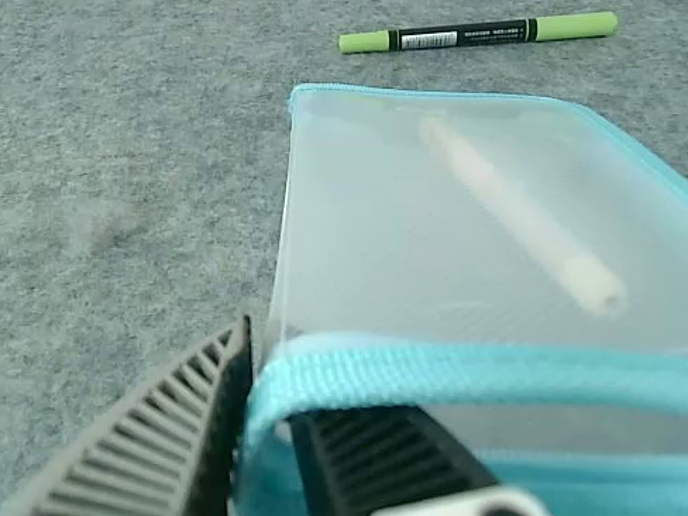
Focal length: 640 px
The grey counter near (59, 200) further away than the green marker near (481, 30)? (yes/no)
No
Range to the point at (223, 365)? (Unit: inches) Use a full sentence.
The distance from the camera to the point at (223, 365) is 4.4in.
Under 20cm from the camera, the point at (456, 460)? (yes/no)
Yes
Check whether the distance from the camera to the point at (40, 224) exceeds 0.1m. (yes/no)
Yes
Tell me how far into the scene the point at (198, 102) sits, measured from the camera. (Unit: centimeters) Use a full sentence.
The z-distance from the camera to the point at (198, 102) is 30.5cm.
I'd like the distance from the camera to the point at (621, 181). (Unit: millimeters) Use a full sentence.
The range from the camera to the point at (621, 181) is 242mm.
